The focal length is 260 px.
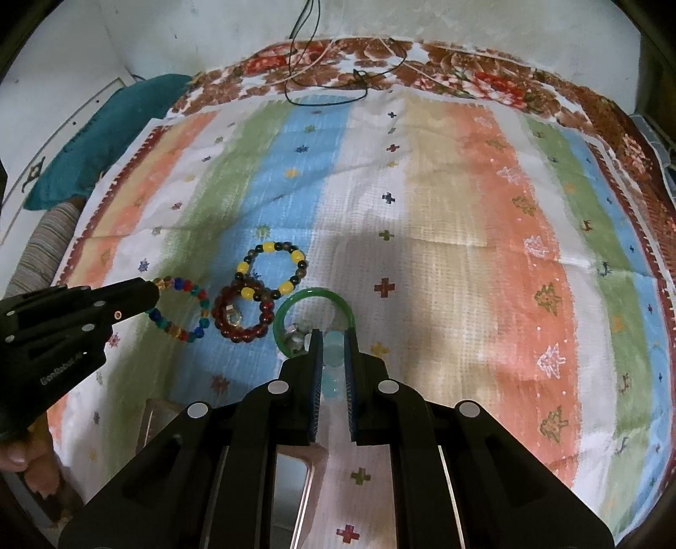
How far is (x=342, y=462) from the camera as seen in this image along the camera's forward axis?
173 mm

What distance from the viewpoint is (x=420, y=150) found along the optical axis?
33.7cm

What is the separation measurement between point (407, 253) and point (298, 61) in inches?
28.43

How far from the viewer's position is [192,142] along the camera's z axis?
0.447 metres

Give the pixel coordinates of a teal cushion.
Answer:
(105, 138)

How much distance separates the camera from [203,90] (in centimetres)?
58.8

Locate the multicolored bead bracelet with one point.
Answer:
[186, 312]

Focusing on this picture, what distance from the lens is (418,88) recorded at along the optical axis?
0.461 metres

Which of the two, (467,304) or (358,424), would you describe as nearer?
(358,424)

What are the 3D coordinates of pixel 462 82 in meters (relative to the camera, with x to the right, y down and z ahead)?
(0.305, -0.473, 0.450)

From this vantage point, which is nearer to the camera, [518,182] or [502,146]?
[518,182]

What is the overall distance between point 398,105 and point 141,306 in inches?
19.77

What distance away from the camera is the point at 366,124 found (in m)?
0.387

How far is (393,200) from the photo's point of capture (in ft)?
0.953

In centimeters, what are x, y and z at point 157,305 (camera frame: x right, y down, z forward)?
(-22.0, 3.6, 26.3)

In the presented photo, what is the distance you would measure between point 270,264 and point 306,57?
2.340 feet

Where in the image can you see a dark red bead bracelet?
[240, 316]

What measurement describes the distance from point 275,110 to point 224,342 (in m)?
0.470

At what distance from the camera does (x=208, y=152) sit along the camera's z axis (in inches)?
16.25

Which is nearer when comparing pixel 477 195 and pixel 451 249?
pixel 451 249
